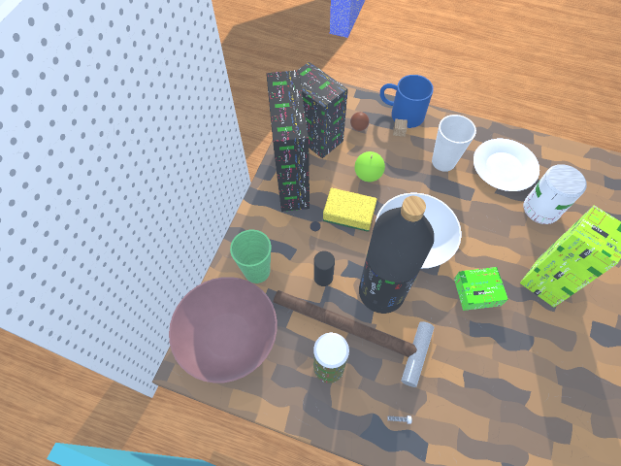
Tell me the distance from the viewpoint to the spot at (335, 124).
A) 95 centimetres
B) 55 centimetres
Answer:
A
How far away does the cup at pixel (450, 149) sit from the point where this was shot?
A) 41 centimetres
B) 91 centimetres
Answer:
B
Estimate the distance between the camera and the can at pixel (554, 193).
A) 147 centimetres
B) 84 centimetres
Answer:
B
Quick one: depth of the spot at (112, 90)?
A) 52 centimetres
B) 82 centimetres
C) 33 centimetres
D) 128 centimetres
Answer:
B
